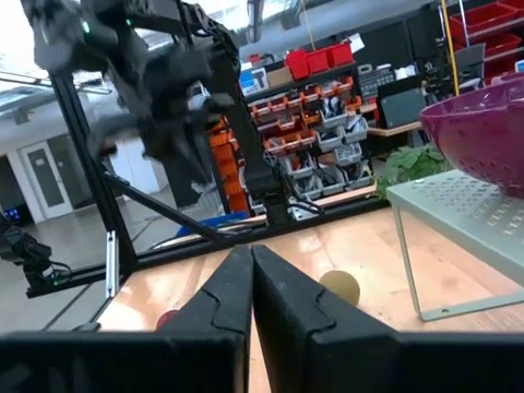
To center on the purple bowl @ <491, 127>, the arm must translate right.
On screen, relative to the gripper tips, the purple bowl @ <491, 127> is higher.
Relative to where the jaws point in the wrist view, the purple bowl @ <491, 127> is 1.0 inches up.
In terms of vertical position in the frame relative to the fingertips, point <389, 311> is further down.
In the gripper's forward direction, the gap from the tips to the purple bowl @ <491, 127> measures 4.3 inches.
